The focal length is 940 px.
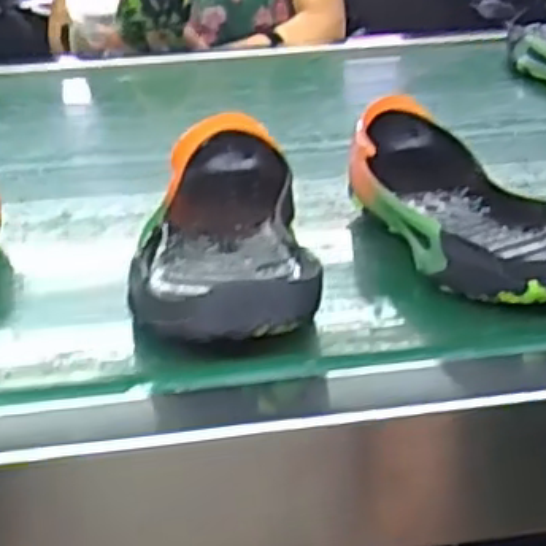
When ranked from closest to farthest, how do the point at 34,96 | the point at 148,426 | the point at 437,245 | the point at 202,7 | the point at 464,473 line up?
the point at 148,426, the point at 437,245, the point at 464,473, the point at 34,96, the point at 202,7

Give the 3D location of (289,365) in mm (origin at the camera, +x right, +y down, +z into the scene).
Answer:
(8, 44, 446)

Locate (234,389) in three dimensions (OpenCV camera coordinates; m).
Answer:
(-0.018, 0.056, 0.445)

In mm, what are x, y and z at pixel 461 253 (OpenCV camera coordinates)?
(97, -10, 485)

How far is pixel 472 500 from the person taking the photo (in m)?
0.82

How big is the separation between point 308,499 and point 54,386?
1.788 ft

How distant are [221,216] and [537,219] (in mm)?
186

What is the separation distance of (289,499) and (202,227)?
1.508 ft

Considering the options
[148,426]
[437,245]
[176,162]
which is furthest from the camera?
[176,162]

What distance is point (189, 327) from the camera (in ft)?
1.37

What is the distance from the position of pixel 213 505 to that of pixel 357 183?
0.47 m

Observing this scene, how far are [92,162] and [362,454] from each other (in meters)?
0.41

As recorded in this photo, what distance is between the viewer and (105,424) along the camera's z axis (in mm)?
423

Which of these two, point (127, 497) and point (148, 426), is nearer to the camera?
point (148, 426)

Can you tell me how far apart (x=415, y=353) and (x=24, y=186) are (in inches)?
14.28

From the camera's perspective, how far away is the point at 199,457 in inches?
38.09

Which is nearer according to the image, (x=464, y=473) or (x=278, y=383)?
(x=278, y=383)

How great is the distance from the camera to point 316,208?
24.89 inches

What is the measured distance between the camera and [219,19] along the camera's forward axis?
4.805 feet

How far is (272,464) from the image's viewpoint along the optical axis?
37.60 inches

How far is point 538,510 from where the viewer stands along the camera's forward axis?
781mm

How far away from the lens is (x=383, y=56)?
1016 millimetres
